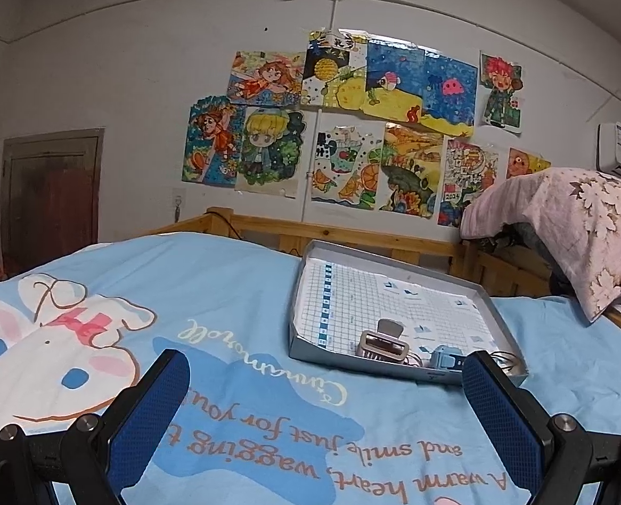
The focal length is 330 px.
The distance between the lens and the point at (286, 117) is 126 cm.
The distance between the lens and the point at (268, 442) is 23 cm.
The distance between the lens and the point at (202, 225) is 117 cm.
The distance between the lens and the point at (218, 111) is 126 cm.
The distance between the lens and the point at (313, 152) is 129 cm.
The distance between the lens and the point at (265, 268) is 51 cm.
